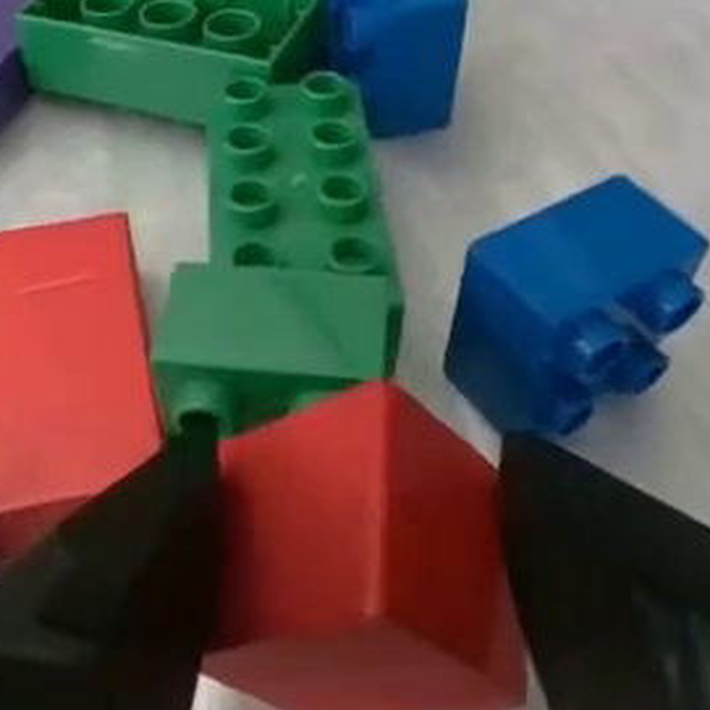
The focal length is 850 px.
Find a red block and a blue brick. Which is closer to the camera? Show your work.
Red block: pixel (368, 614), depth ≈ 8.2 cm
Blue brick: pixel (396, 1), depth ≈ 19.8 cm
Comparison: 8.2 < 19.8
Closer to the camera: red block
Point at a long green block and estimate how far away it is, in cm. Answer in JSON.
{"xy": [140, 35], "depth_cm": 20.8}
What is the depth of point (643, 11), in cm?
26.1
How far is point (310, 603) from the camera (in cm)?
8.7
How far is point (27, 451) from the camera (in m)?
0.136
